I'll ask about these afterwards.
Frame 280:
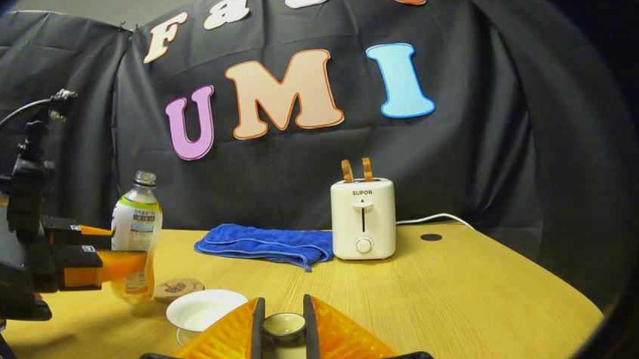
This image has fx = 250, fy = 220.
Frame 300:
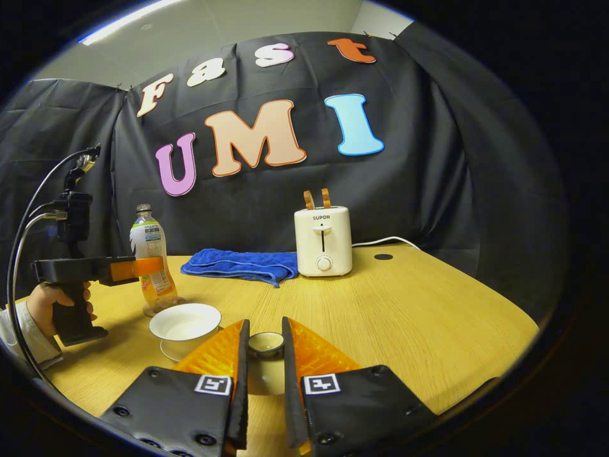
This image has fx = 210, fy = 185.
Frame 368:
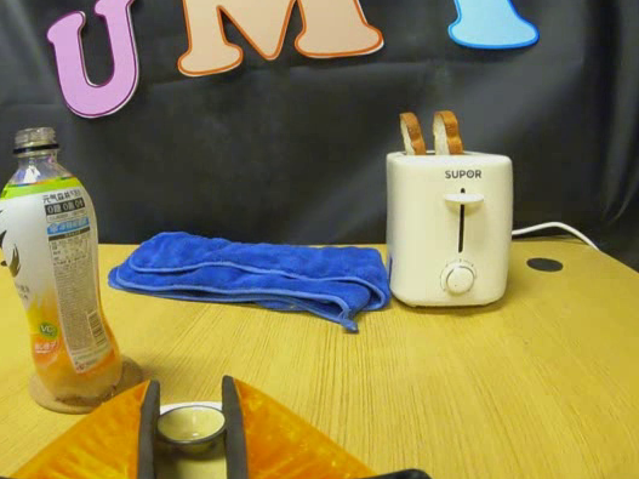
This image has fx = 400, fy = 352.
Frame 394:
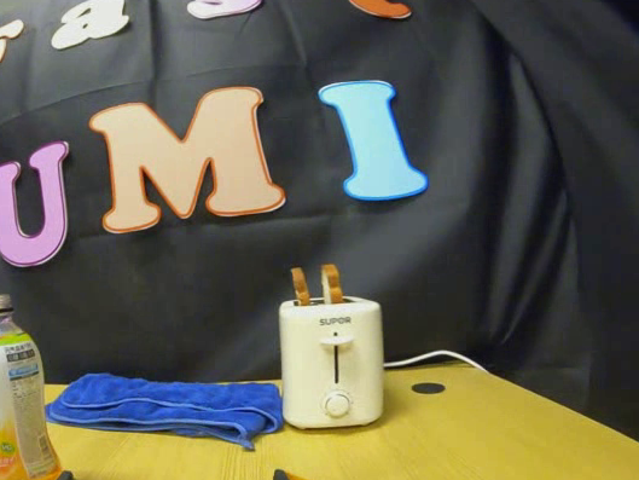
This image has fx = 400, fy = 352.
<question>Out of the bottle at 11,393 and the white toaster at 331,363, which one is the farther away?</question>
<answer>The white toaster</answer>
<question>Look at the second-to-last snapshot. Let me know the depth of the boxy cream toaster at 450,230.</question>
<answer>0.359 metres</answer>
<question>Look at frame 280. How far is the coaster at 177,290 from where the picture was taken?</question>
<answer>0.297 metres</answer>
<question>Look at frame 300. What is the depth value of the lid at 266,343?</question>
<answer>0.113 metres</answer>
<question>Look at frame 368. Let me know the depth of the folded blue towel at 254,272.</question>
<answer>0.437 metres</answer>
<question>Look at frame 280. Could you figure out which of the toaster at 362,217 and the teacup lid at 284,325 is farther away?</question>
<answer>The toaster</answer>
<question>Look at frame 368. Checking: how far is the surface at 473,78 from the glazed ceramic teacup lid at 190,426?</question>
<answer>0.666 metres</answer>
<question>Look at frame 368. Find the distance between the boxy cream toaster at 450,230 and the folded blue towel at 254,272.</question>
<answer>0.221 metres</answer>
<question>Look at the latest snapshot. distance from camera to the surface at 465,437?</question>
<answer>0.366 metres</answer>
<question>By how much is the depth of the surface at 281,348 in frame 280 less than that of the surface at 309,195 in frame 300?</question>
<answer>0.438 metres</answer>
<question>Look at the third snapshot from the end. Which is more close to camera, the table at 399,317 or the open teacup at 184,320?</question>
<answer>The open teacup</answer>
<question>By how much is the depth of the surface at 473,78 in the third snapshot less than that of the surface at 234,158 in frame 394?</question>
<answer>0.207 metres</answer>
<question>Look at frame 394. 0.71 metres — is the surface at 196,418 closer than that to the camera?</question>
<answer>Yes</answer>
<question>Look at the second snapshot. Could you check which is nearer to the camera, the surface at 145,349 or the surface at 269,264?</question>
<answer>The surface at 145,349</answer>
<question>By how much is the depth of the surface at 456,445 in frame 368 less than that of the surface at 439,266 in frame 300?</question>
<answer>0.213 metres</answer>
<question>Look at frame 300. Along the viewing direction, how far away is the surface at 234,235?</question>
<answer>0.791 metres</answer>
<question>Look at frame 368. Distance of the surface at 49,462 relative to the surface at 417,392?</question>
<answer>0.243 metres</answer>
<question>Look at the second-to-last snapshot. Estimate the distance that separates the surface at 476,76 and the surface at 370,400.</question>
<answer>0.577 metres</answer>
